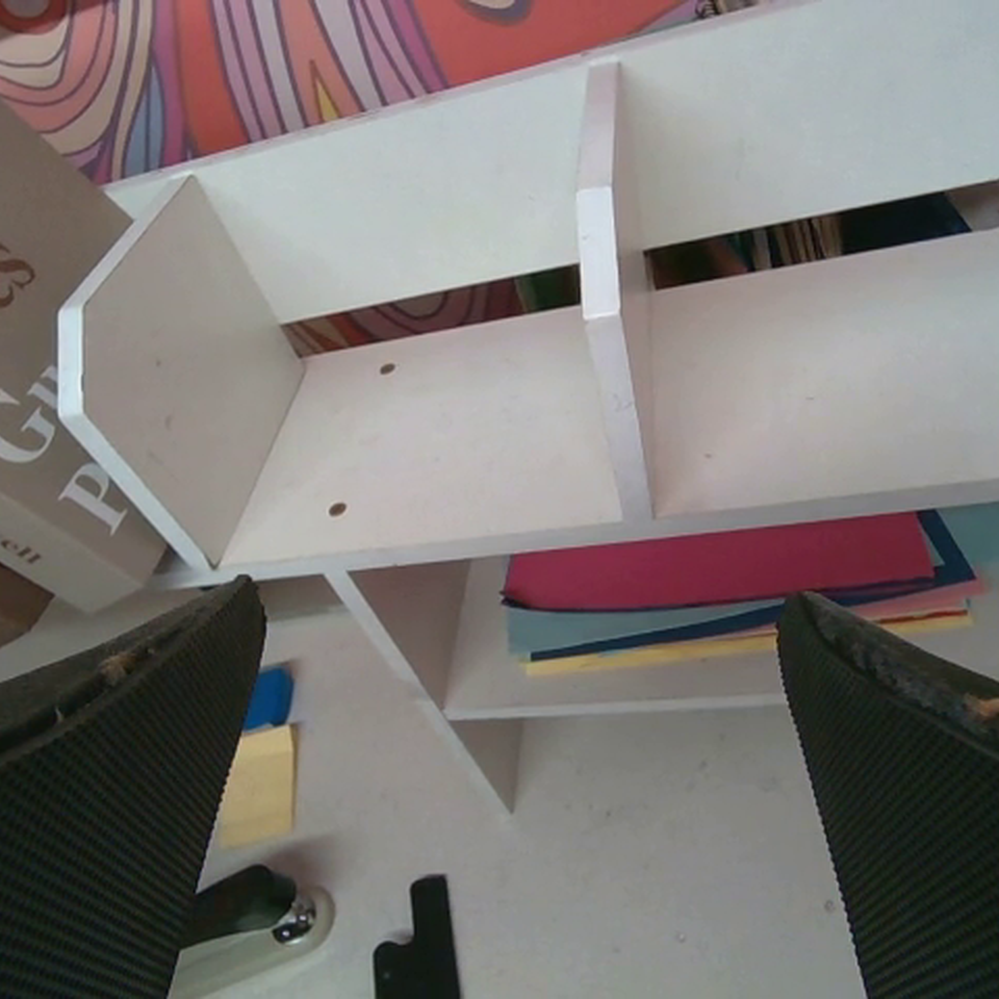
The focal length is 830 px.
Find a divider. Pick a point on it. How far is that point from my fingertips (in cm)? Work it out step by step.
Where the fingertips would meet: pixel (519, 604), depth ≈ 14.9 cm
Divider: pixel (617, 282), depth ≈ 23.4 cm
Forward = object depth − fingertip depth = 23.4 − 14.9 = 8.5 cm
Right of the fingertips ≈ 2.7 cm
Down from the fingertips ≈ -8.2 cm
Straight-line distance = √(forward² + right² + down²) = √(8.5² + 2.7² + (-8.2)²) = 12.1 cm
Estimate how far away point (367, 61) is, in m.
0.60
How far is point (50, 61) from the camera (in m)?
0.59
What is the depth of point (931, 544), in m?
0.40
